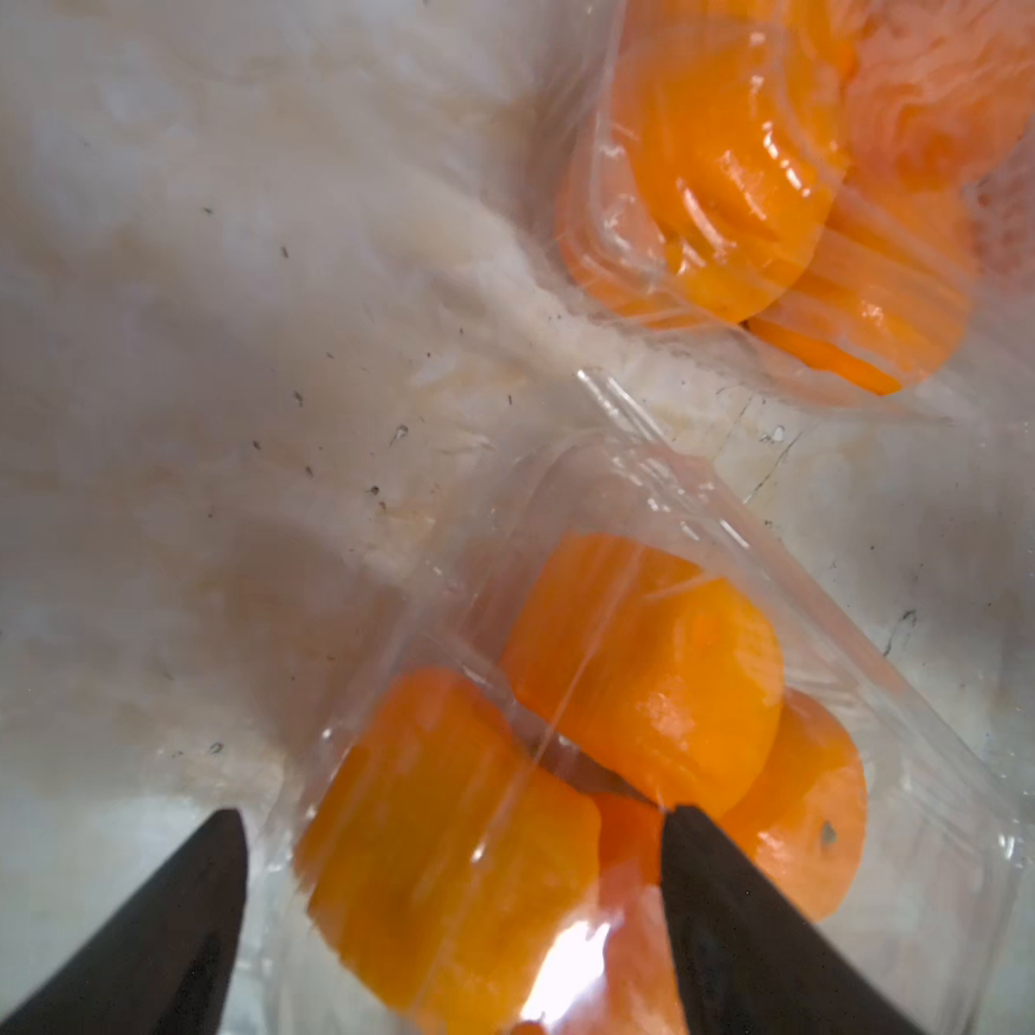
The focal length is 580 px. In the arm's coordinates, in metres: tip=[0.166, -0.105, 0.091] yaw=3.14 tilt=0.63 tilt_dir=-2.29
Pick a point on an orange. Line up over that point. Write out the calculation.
Orange: pixel (449, 850)
Going straight down, the gripper lands at: (330, 693)
Gap right in the picture ≈ 0.010 m
Gap up in the picture ≈ -0.016 m
Picture right, in the arm's axes = (cos(yaw), sin(yaw)) = (cos(3.14), sin(3.14)) = (-1.000, 0.002)
Picture up, in the arm's axes = (-sin(yaw), cos(yaw)) = (-0.002, -1.000)
Move = gap right · picture right + gap up · picture up = 0.010 · (-1.000, 0.002) + (-0.016) · (-0.002, -1.000) = (-0.010, 0.016) m
Goal = tip + move = (0.166, -0.105) + (-0.010, 0.016) = (0.156, -0.089) m
Distance to move = √((-0.010)² + 0.016²) = 0.019 m
Lined up before the move (within 0.02 m)? 0.019 < 0.02, so yes
